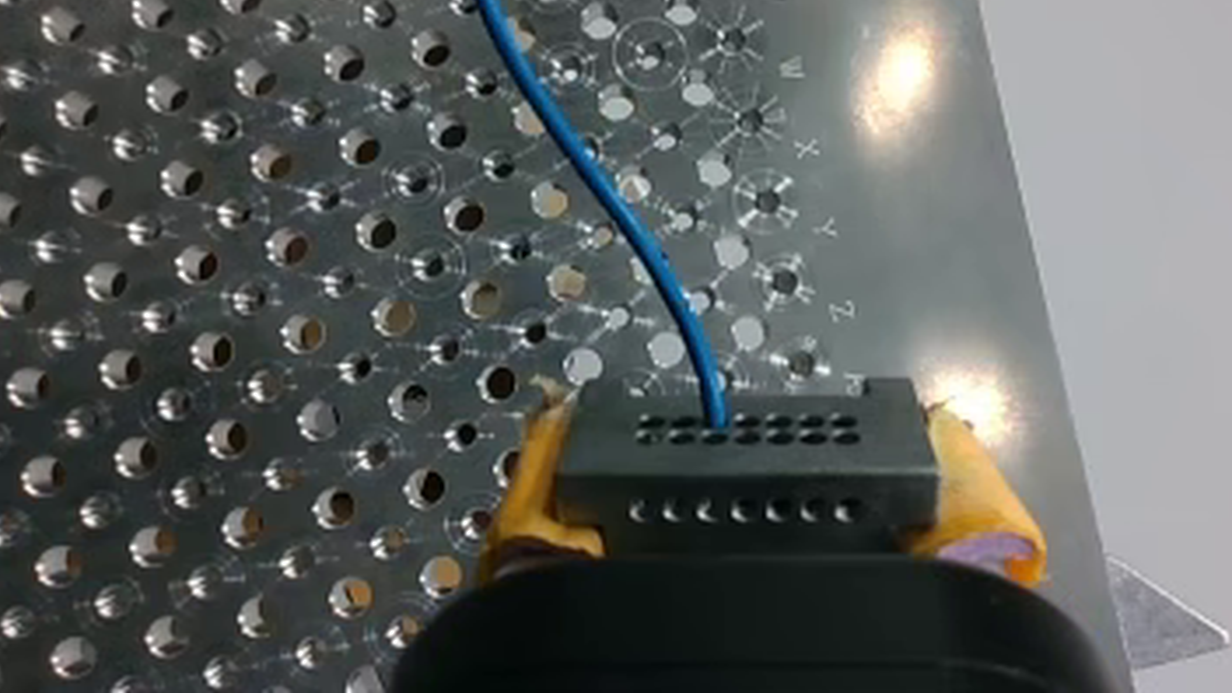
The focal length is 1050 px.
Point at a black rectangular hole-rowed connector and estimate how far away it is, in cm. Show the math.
Pixel: (810, 481)
Endpoints: (557, 470), (935, 465)
Apparent size = sqrt((935 - 557)**2 + (470 - 465)**2) = 378 px
Physical size ~ 3.9 cm
Depth = focal length * physical size / apparent size = 1050 * 3.9 / 378 = 10.8 cm
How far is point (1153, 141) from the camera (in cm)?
27.0
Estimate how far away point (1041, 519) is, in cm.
25.1
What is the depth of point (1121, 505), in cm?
26.8
